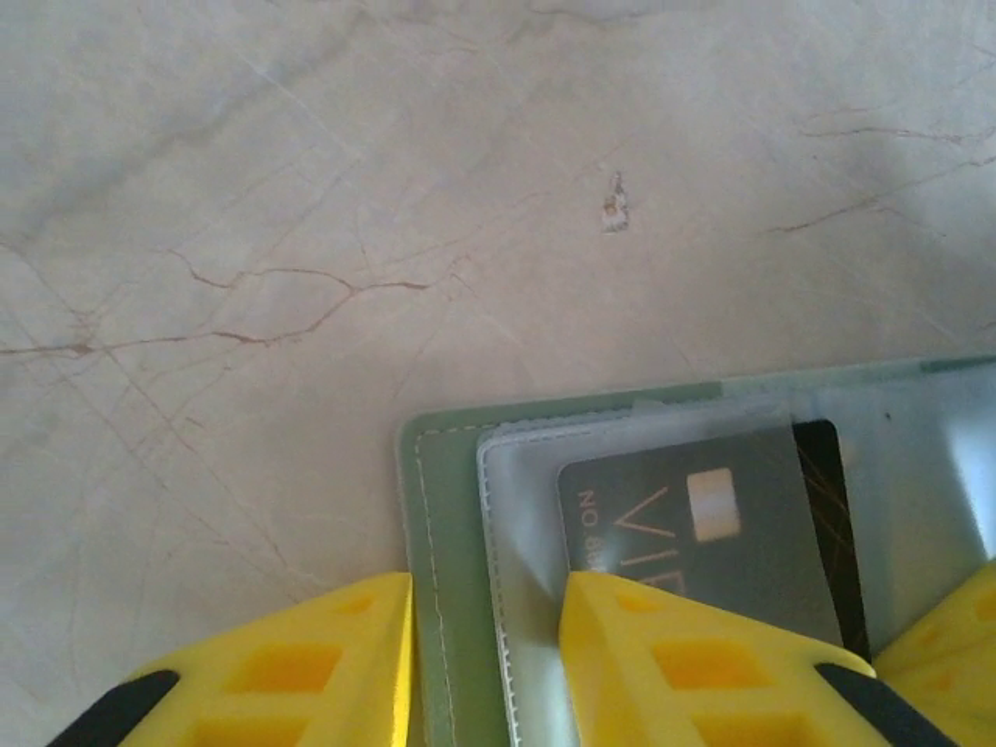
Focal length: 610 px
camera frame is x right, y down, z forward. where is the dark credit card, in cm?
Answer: (3.4, 2.8, 10.4)
